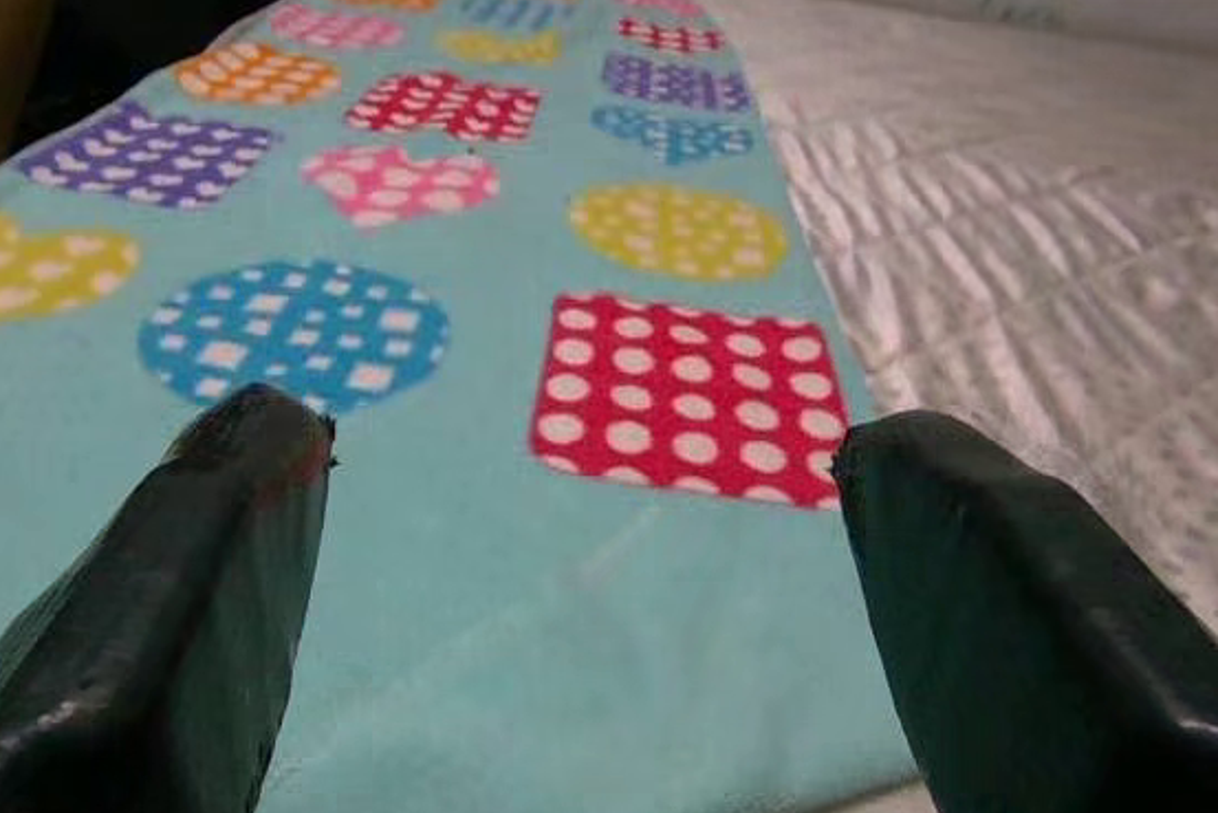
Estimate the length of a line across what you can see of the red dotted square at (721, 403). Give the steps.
True size ≈ 13.7 cm
Edge pixels: (542, 379), (847, 420)
Size in pixels = √((847 − 542)² + (420 − 379)²) = 308 px
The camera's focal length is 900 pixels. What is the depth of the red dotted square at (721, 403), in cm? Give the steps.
Distance = focal length × true size ÷ size in pixels = 900 × 13.7 ÷ 308 = 40.0 cm
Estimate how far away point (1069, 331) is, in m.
0.503
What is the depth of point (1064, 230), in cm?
63.2
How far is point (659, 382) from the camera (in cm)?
40.9
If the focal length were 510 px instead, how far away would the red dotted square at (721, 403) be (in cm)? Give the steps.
Distance = focal length × true size ÷ size in pixels = 510 × 13.7 ÷ 308 = 22.7 cm
